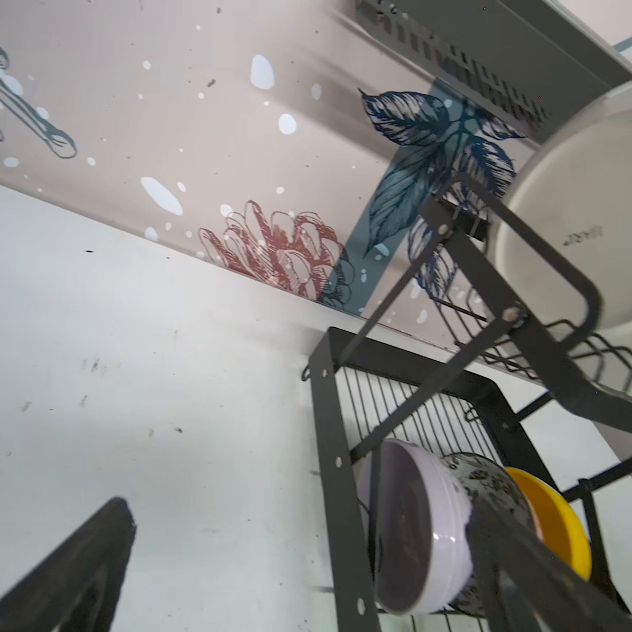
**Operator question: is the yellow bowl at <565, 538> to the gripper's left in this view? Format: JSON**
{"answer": false}

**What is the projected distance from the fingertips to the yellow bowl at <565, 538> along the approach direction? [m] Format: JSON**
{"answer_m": 0.117}

